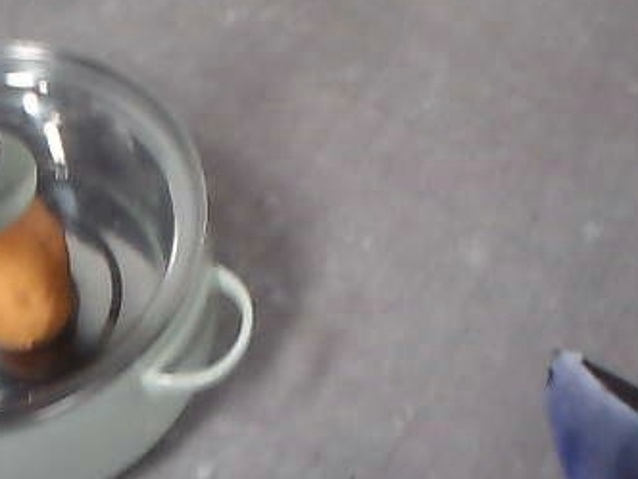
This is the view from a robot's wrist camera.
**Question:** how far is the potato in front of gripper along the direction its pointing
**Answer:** 12.0 inches

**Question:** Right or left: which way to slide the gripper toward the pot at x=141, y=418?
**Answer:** Left

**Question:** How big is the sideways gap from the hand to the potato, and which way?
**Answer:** 4.9 inches left

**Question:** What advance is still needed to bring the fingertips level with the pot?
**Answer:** 10.4 inches

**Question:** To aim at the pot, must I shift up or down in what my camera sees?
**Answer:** Down

